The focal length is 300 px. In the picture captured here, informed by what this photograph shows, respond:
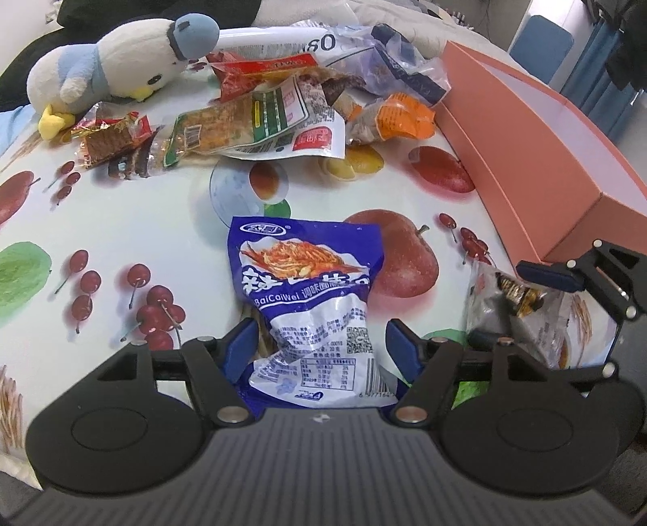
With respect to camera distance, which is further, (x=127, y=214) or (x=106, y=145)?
(x=106, y=145)

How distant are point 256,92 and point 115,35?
0.204m

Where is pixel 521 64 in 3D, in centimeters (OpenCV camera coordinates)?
(118.8, -113.8, 126.0)

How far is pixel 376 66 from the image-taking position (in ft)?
1.107

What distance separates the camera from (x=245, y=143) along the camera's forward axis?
251mm

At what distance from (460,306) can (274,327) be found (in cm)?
14.6

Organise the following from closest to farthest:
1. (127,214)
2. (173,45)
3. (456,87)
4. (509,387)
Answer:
(509,387) → (127,214) → (173,45) → (456,87)

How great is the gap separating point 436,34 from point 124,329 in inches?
32.82

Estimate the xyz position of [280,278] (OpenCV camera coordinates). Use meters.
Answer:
(-0.023, 0.014, 0.160)

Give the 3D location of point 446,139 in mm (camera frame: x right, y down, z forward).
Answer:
(167, -154, 367)

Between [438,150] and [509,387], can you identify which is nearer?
[509,387]

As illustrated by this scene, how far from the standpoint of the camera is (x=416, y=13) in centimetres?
76.4

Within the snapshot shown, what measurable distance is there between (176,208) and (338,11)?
1.627ft

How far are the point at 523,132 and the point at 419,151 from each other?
132mm

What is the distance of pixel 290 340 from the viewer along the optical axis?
0.448 feet

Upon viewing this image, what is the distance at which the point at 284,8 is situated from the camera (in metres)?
0.459

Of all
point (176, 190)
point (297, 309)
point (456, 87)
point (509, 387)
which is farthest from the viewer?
point (456, 87)

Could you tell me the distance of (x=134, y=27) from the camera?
22.5 cm

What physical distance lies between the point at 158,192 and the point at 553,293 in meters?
0.321

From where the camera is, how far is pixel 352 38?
1.132 ft

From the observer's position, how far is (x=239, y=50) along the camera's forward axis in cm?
36.9

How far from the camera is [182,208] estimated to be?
0.722 ft

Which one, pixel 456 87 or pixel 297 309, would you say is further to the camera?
pixel 456 87
